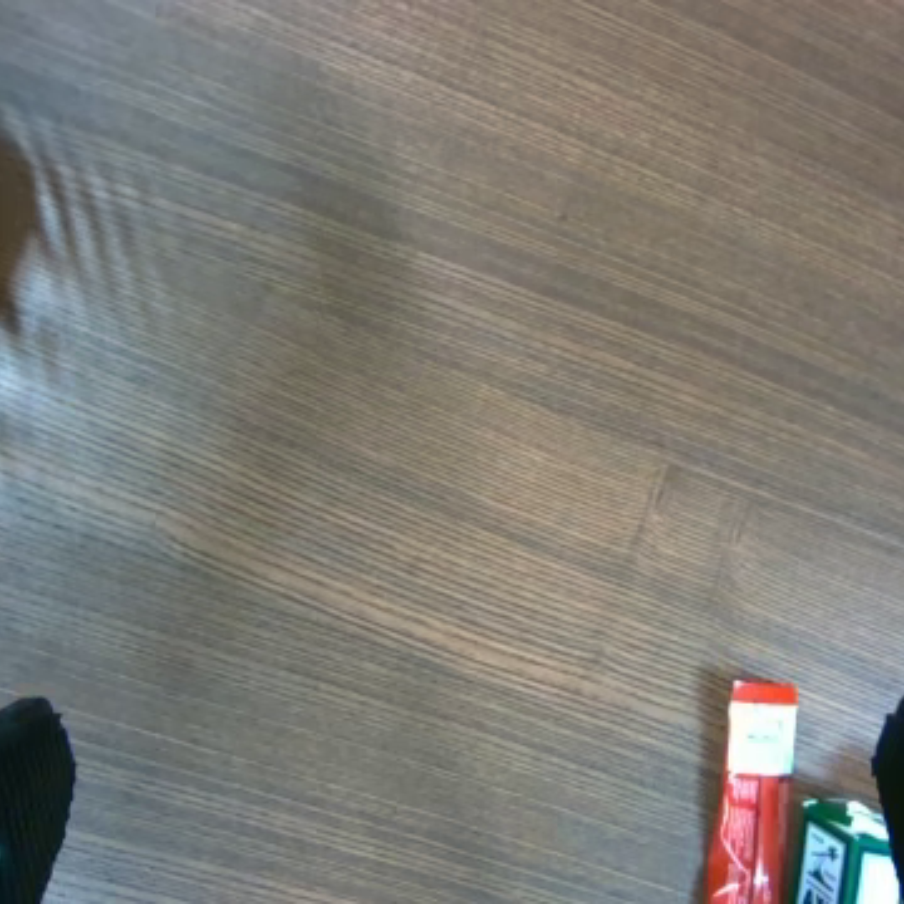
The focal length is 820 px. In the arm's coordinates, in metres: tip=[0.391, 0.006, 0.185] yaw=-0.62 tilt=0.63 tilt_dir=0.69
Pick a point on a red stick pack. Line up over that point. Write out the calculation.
Red stick pack: pixel (754, 814)
Going straight down, the gripper lands at: (372, 630)
Gap right in the image ≈ 0.141 m
Gap up in the image ≈ -0.067 m
Image right, in the arm's axes = (cos(yaw), sin(yaw)) = (cos(-0.62), sin(-0.62)) = (0.814, -0.581)
Image up, in the arm's axes = (-sin(yaw), cos(yaw)) = (0.581, 0.814)
Move = gap right × image right + gap up × image up = 0.141 × (0.814, -0.581) + (-0.067) × (0.581, 0.814) = (0.076, -0.136) m
New position = tip + move = (0.391, 0.006) + (0.076, -0.136) = (0.467, -0.130) m
Distance to move = √(0.076² + (-0.136)²) = 0.156 m
Lined up before the move (within 0.02 m)? 0.156 ≥ 0.02, so no
